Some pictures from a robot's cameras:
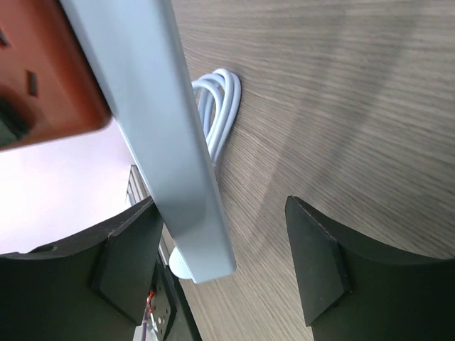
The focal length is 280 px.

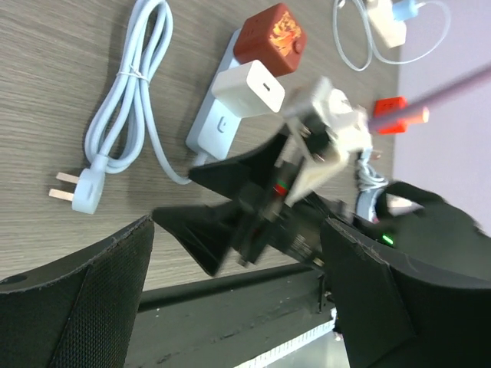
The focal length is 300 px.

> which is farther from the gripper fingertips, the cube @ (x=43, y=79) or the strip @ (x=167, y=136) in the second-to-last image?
cube
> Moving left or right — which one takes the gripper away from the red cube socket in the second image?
left
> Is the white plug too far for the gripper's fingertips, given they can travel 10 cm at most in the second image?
yes
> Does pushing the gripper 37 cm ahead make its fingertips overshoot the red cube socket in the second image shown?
yes
